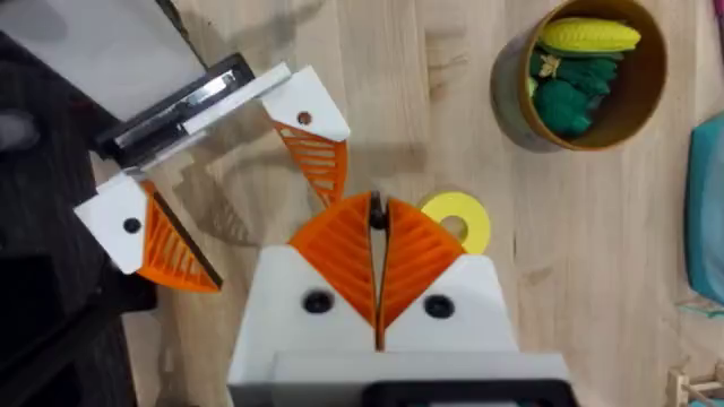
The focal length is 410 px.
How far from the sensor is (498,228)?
0.486 metres

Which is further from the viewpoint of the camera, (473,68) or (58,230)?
(58,230)

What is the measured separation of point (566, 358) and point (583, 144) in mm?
287

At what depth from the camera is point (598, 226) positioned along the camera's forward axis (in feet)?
1.654

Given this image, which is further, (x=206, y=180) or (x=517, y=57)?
(x=206, y=180)

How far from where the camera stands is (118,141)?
9.30 inches

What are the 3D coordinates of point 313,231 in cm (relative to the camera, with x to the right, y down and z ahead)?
(-2.2, 1.4, 17.2)

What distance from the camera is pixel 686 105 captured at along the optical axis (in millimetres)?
500

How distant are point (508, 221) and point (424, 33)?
0.233 m

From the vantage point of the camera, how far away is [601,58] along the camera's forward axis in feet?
1.302

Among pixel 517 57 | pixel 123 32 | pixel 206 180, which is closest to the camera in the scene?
pixel 123 32

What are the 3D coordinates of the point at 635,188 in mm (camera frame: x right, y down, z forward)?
(327, -11, 503)

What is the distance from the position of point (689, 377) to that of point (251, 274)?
23.26 inches

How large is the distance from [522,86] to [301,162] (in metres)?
0.217

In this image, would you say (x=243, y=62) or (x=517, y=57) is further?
(x=517, y=57)

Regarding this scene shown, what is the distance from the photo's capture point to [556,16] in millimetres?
397

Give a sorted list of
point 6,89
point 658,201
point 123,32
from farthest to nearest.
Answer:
1. point 6,89
2. point 658,201
3. point 123,32

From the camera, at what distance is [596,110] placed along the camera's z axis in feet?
1.441

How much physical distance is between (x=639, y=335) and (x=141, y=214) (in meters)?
0.590

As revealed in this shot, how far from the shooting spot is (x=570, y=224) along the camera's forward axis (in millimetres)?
498

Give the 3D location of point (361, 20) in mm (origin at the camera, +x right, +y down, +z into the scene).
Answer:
(-6, -185, 433)

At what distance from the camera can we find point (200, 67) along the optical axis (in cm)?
23.6

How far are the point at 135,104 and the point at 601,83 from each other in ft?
1.301
